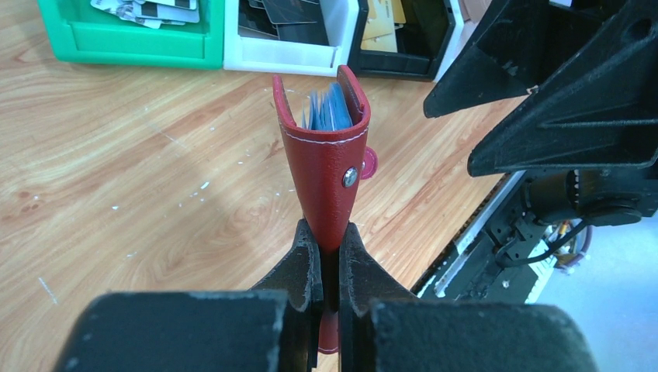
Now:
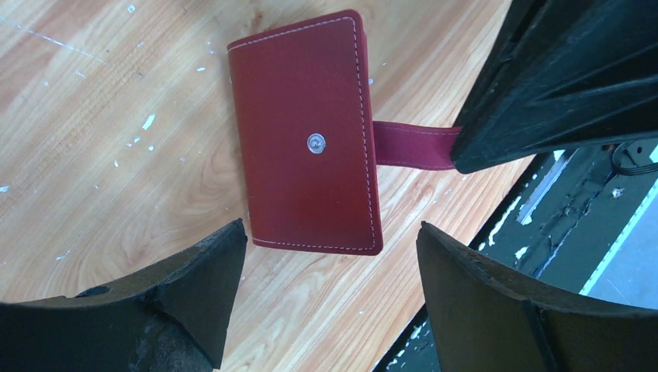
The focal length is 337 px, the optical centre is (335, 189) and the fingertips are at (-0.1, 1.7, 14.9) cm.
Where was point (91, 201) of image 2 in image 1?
[159, 224]
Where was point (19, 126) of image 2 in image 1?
[136, 176]
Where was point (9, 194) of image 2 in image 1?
[117, 211]
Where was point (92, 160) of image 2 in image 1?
[168, 201]
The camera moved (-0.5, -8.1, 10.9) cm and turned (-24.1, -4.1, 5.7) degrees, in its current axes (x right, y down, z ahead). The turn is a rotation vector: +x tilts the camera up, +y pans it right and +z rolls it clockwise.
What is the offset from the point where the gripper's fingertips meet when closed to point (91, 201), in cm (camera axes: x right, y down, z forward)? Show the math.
Same point in image 1: (159, 224)
Lens distortion: small
Corrected for the turn = (159, 224) rotated by (24.1, 4.1, -5.7) degrees = (180, 97)
Parallax in y = 97 − 201 = -104 px
Pixels from centre = 97 − 189 = -92 px
Depth = (focal length × move down − pixels from centre × move ahead) / parallax = (337 × (-8.1) − (-92) × 10.9) / (-104) = (-2729.7 − (-1002.8)) / (-104) = -1726.9 / (-104) = 16.6 cm
Right of the camera ≈ -12.2 cm
Down from the camera ≈ 0.6 cm
Offset = (right, down, depth) − fingertips = (-12.2, 0.6, 16.6) − (-0.1, 1.7, 14.9) = (-12.1, -1.1, 1.7) cm
Would closing now pinch that exact spot? no
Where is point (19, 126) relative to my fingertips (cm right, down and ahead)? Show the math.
Same point in image 1: (136, 176)
Lens distortion: small
Corrected for the turn = (136, 176) rotated by (24.1, 4.1, -5.7) degrees = (142, 48)
Parallax in x = 142 − 19 = 123 px
Pixels from centre = 142 − 335 = -193 px
Depth = (focal length × move right − pixels from centre × move ahead) / parallax = (337 × (-0.5) − (-193) × 10.9) / 123 = (-168.5 − (-2103.7)) / 123 = 1935.2 / 123 = 15.7 cm
Right of the camera ≈ -15.0 cm
Down from the camera ≈ -3.0 cm
Offset = (right, down, depth) − fingertips = (-15.0, -3.0, 15.7) − (-0.1, 1.7, 14.9) = (-14.9, -4.7, 0.8) cm
Would closing now pinch that exact spot? no
